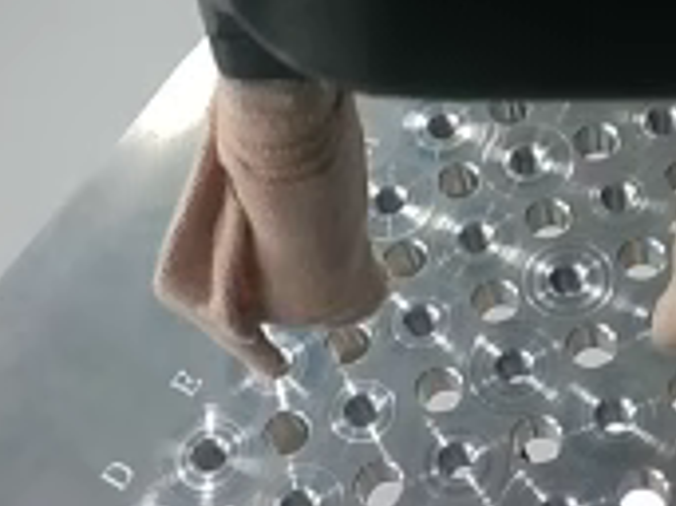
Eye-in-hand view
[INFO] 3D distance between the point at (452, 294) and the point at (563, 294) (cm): 2.1
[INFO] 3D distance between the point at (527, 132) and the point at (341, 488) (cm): 8.0
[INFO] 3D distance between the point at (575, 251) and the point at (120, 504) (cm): 9.3
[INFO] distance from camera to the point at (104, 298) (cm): 24.1
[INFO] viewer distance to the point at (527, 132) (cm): 23.7
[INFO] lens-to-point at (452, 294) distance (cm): 22.3
